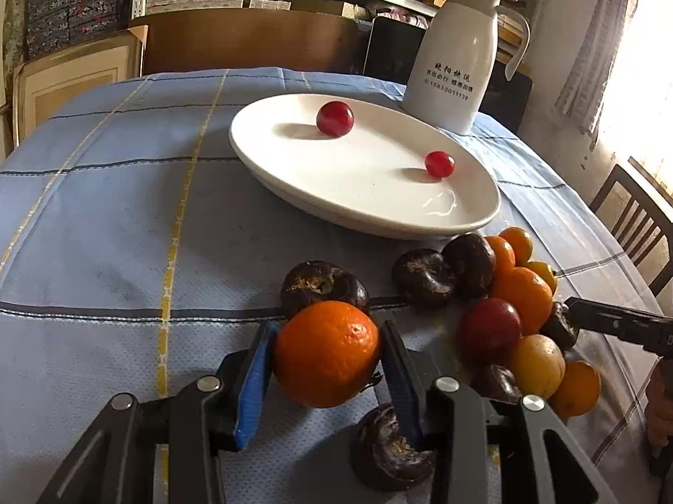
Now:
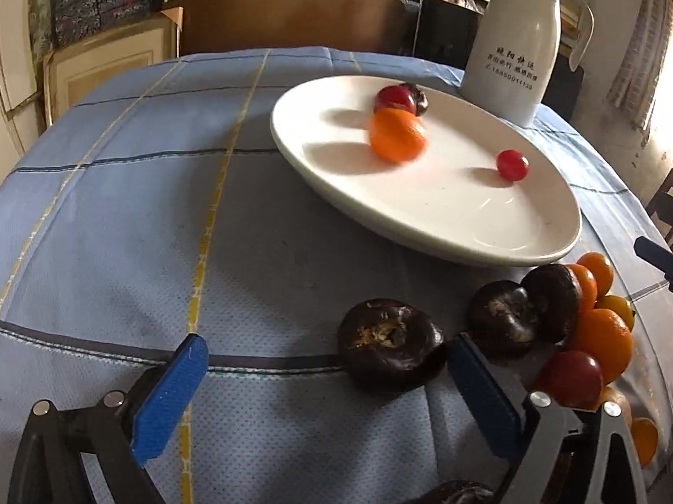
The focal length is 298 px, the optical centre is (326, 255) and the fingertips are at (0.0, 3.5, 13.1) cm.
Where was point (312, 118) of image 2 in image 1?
[265, 130]
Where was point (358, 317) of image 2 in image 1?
[297, 271]
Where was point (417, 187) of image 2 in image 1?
[352, 183]
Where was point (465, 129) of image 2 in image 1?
[398, 136]
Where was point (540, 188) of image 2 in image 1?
[465, 181]
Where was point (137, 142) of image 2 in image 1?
[112, 151]
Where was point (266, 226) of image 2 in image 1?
[226, 215]
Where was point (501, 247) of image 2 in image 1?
[422, 221]
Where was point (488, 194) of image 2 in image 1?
[416, 186]
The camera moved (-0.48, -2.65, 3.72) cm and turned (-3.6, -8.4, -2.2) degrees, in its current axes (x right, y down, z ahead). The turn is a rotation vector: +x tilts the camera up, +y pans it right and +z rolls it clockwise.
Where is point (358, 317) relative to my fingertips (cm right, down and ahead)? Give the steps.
Match in image 1: (297, 271)
Lens distortion: small
Corrected for the turn = (297, 271) rotated by (3.6, 8.4, 2.2) degrees = (341, 252)
Parallax in y = 252 - 317 = -65 px
Pixels from centre = 252 - 255 = -3 px
Depth = (focal length × move down - pixels from centre × move ahead) / parallax = (298 × (-2.65) - (-3) × 3.72) / (-65) = (-789.7 - (-11.16)) / (-65) = -778.54 / (-65) = 12.0 cm
Right of the camera = (x - centre x) × depth / focal length = (358 - 326) × 12.0 / 298 = 1.3 cm
Down from the camera = (y - centre y) × depth / focal length = (317 - 255) × 12.0 / 298 = 2.5 cm
From the fingertips = (right, down, depth) - fingertips = (1.3, 2.5, 12.0) - (0.0, 3.5, 13.1) = (1.3, -1.0, -1.1) cm
Between the fingers? maybe
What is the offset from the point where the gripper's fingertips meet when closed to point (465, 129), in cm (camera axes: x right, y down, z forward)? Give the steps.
Match in image 1: (398, 136)
Lens distortion: too large to triangulate
Depth ≈ 27.6 cm
Right of the camera ≈ 14.9 cm
Down from the camera ≈ -13.6 cm
From the fingertips = (right, down, depth) - fingertips = (14.9, -13.6, 27.6) - (0.0, 3.5, 13.1) = (14.9, -17.1, 14.5) cm
Between the fingers? no
